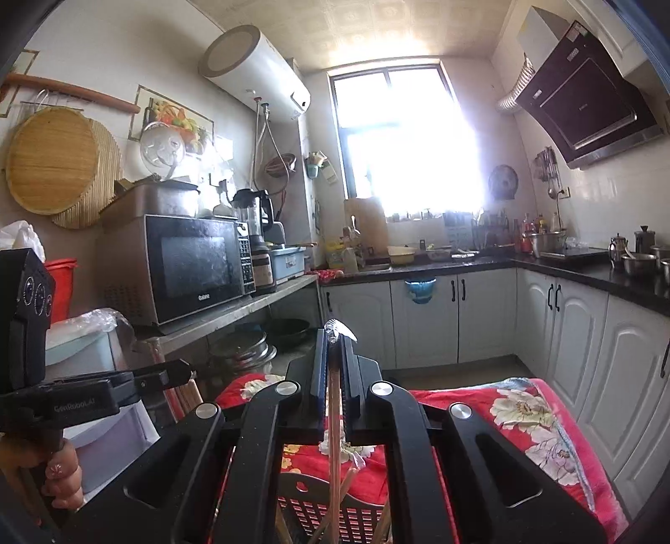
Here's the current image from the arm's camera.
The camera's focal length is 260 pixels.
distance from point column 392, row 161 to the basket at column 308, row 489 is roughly 2.2 m
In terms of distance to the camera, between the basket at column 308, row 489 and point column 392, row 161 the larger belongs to point column 392, row 161.
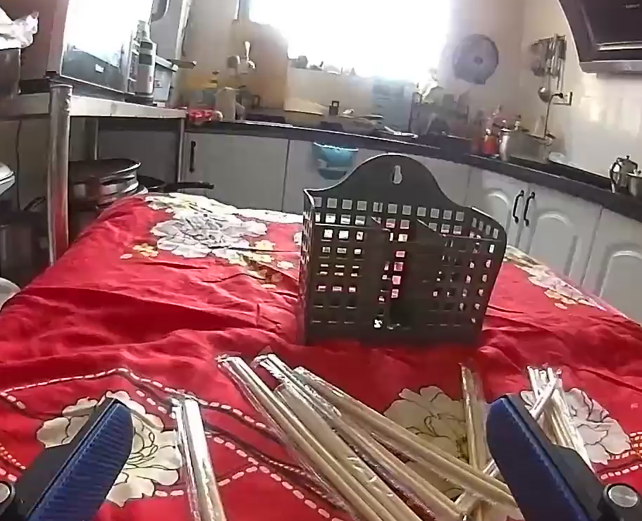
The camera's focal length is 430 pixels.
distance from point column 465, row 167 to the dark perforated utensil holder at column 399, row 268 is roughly 1.7 m
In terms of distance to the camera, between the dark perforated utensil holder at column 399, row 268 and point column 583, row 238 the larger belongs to point column 583, row 238.
